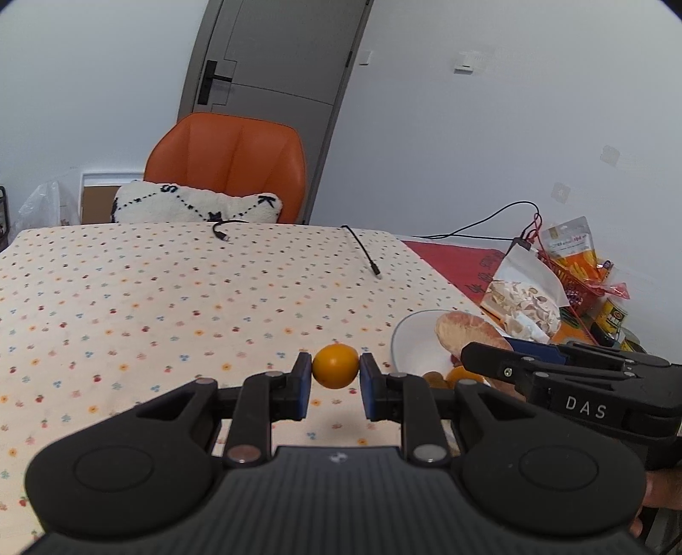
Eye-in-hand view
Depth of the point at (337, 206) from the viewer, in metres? roughly 1.687 m
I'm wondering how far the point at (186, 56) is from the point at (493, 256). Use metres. roughly 1.559 m
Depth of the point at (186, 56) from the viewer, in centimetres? roughly 109.1 cm
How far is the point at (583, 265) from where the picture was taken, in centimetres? roughly 62.5 cm
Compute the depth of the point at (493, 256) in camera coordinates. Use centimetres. roughly 79.9 cm
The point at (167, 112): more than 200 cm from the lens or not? no
